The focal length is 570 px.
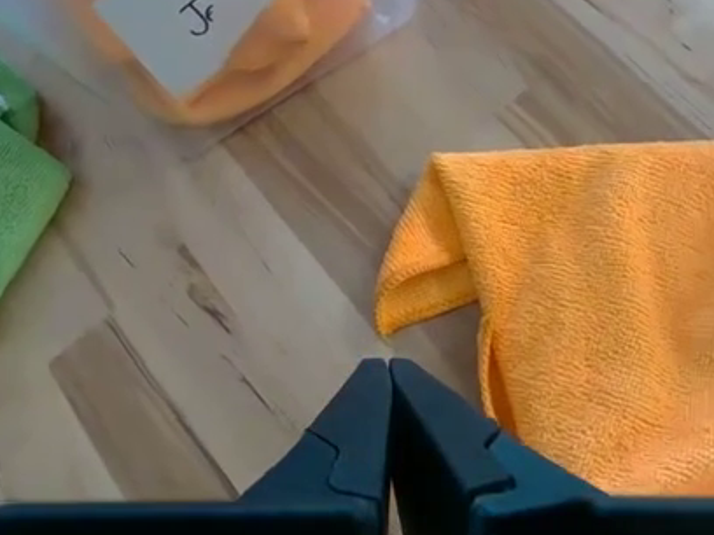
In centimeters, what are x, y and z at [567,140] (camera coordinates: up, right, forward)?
(5.6, 9.3, 25.7)

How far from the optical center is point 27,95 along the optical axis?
304 mm

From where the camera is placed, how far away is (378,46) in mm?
286

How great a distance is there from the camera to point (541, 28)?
0.274 m

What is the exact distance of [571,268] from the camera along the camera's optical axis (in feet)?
0.721

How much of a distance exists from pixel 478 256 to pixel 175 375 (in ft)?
0.472

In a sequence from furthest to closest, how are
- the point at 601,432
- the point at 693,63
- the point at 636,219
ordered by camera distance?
the point at 693,63
the point at 636,219
the point at 601,432

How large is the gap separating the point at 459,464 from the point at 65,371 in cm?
25.1

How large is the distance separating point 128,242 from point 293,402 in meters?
0.116

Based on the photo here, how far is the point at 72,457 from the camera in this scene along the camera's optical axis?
0.252 m

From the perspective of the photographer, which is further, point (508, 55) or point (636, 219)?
point (508, 55)

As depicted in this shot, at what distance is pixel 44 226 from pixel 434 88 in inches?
8.09

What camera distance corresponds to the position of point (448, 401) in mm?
85

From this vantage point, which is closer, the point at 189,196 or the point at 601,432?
the point at 601,432

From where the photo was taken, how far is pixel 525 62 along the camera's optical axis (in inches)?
10.66

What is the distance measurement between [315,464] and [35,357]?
254 mm

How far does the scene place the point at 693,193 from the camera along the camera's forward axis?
0.223 m

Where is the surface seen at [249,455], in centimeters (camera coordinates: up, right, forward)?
(-8.1, -4.6, 24.0)

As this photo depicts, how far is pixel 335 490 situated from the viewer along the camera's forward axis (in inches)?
2.35

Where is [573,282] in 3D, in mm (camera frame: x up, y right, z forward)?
(-6, 81, 217)

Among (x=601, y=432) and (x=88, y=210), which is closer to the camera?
(x=601, y=432)

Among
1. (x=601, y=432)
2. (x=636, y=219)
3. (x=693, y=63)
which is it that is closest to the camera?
(x=601, y=432)

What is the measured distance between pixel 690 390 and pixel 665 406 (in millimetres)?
12
